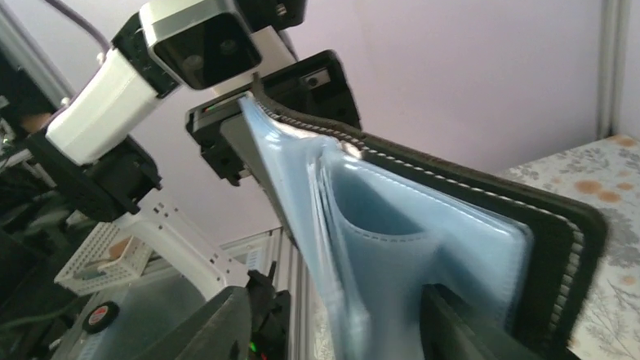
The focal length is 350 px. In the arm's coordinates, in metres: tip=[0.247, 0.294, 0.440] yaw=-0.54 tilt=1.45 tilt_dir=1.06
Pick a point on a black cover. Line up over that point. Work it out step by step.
Black cover: at (567, 224)
Going straight down, the gripper lands at: (342, 309)
Gap right in the image ≈ 0.057 m
Gap up in the image ≈ -0.002 m
Image right, in the arm's axes = (cos(yaw), sin(yaw)) = (cos(-0.54), sin(-0.54)) = (0.858, -0.514)
Image up, in the arm's axes = (-sin(yaw), cos(yaw)) = (0.514, 0.858)
Move = gap right × image right + gap up × image up = 0.057 × (0.858, -0.514) + (-0.002) × (0.514, 0.858) = (0.048, -0.031) m
Target = tip + move = (0.247, 0.294) + (0.048, -0.031) = (0.295, 0.263) m
Length of the move = √(0.048² + (-0.031)²) = 0.057 m
Lined up already (within 0.02 m)? 0.057 ≥ 0.02, so no
